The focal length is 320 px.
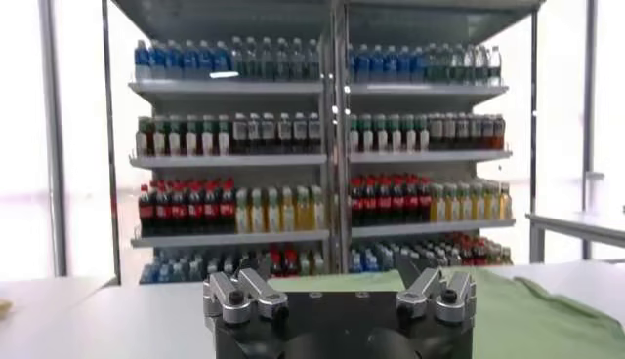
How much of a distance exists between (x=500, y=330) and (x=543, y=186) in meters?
2.242

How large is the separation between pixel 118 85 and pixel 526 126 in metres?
2.500

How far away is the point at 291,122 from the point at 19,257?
70.36 inches

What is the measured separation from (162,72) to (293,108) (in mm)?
532

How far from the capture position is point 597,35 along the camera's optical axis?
216.7 centimetres

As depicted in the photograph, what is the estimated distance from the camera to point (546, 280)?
590 mm

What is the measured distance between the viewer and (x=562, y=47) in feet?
7.047

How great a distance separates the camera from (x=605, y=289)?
55.8 centimetres

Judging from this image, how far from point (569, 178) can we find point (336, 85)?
2076 millimetres

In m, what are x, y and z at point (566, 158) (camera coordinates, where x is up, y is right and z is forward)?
(0.170, 1.769, 2.232)

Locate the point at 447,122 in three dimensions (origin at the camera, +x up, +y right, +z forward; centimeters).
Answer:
(23.7, 51.9, 125.5)

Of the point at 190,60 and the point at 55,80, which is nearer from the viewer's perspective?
the point at 190,60

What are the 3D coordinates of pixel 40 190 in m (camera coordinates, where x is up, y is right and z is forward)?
(-0.045, -1.549, 1.786)

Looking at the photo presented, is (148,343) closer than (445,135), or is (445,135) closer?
(148,343)

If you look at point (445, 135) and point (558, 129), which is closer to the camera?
point (445, 135)

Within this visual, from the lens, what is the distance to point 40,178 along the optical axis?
1.789 meters

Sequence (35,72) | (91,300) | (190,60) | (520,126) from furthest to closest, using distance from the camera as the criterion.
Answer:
(520,126) → (35,72) → (190,60) → (91,300)

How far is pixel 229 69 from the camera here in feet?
3.913

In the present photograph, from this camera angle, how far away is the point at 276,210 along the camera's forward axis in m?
1.169

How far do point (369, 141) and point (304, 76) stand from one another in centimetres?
35.1

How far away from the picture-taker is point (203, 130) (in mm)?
1183

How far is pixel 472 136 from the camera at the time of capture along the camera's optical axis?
1306 millimetres

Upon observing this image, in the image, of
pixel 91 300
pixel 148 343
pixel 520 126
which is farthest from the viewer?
pixel 520 126
